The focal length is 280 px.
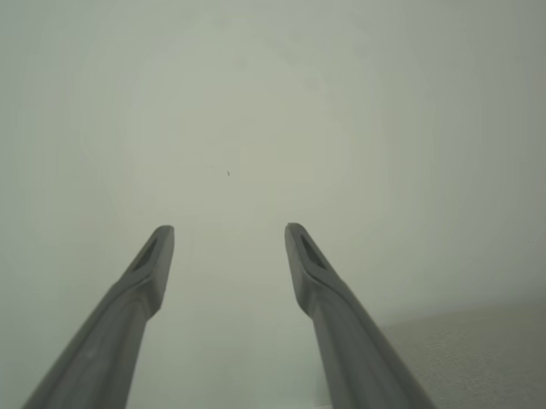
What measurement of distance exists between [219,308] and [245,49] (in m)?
0.441

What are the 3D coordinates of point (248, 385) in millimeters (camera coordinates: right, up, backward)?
(-48, -359, -523)

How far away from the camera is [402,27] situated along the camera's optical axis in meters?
0.460

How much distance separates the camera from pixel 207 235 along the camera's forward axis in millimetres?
482

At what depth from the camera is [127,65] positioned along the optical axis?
43.8cm

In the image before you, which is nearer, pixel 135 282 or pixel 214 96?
pixel 135 282

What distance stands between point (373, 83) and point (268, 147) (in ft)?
0.625

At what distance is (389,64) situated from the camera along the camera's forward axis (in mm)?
470

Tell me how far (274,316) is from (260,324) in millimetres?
31

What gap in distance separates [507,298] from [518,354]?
24.5cm

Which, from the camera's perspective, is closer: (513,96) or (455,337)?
(455,337)

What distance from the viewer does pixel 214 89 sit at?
0.454 meters

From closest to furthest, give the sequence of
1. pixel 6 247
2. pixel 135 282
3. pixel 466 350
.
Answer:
pixel 135 282
pixel 466 350
pixel 6 247

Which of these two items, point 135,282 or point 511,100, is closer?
point 135,282

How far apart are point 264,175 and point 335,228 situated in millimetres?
155

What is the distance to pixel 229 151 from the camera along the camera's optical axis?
1.539ft

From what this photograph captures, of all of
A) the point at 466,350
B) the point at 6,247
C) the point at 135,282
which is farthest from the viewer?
the point at 6,247

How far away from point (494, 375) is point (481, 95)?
1.347 ft

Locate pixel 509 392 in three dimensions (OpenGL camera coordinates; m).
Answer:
(0.243, -0.192, -0.286)

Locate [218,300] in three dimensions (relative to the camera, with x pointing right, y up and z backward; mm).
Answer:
(-101, -177, -497)

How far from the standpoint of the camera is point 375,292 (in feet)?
1.713

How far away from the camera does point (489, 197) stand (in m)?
0.514

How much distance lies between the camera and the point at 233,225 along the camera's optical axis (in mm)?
484
